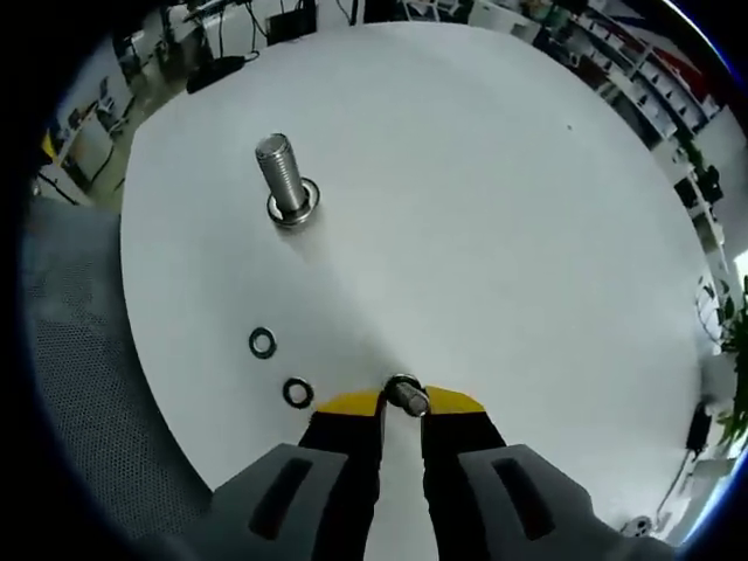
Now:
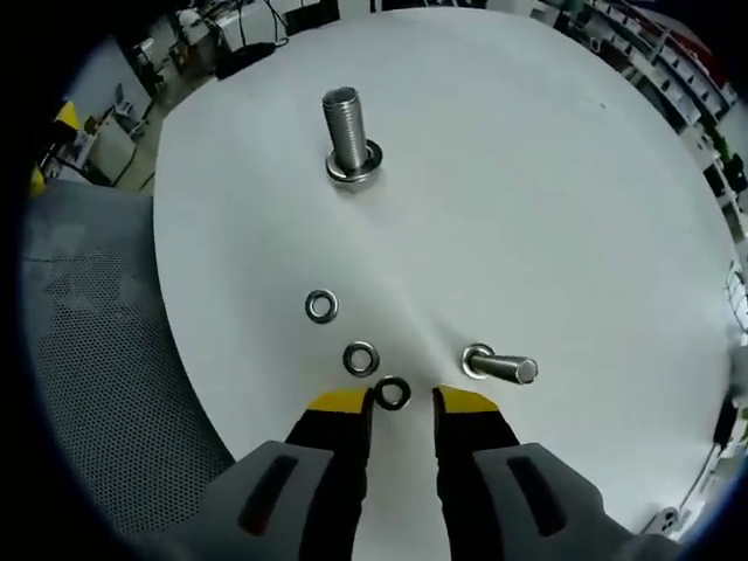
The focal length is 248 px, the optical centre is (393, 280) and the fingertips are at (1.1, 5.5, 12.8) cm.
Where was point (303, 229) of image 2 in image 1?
[247, 267]
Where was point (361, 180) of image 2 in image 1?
[300, 222]
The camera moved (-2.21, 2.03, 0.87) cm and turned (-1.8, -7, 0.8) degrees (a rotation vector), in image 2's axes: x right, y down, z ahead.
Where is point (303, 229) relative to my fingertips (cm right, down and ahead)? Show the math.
Match in image 1: (247, 267)
Lens distortion: noticeable, but triangulation still works here
Corrected for the turn = (247, 267) rotated by (1.8, 7, -0.8) degrees = (285, 262)
Disparity in y = 262 - 229 = 33 px
Pixels from centre = 262 - 280 = -18 px
Depth = (focal length * move down - pixels from centre * move ahead) / disparity = (248 * 2.03 - (-18) * 0.87) / 33 = (503.44 - (-15.66)) / 33 = 519.1 / 33 = 15.7 cm
Right of the camera ~ -6.1 cm
Down from the camera ~ -3.4 cm
Offset = (right, down, depth) - fingertips = (-6.1, -3.4, 15.7) - (1.1, 5.5, 12.8) = (-7.2, -8.9, 2.9) cm
If I closed now, would that point be between the fingertips? no
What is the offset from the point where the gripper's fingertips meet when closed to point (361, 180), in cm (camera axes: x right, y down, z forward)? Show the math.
Match in image 1: (300, 222)
Lens distortion: small
Corrected for the turn = (300, 222) rotated by (1.8, 7, -0.8) degrees = (332, 217)
Disparity in y = 217 - 180 = 37 px
Pixels from centre = 217 - 280 = -63 px
Depth = (focal length * move down - pixels from centre * move ahead) / disparity = (248 * 2.03 - (-63) * 0.87) / 37 = (503.44 - (-54.81)) / 37 = 558.25 / 37 = 15.1 cm
Right of the camera ~ -2.1 cm
Down from the camera ~ -6.5 cm
Offset = (right, down, depth) - fingertips = (-2.1, -6.5, 15.1) - (1.1, 5.5, 12.8) = (-3.2, -12.0, 2.3) cm
If I closed now, would that point be between the fingertips? no
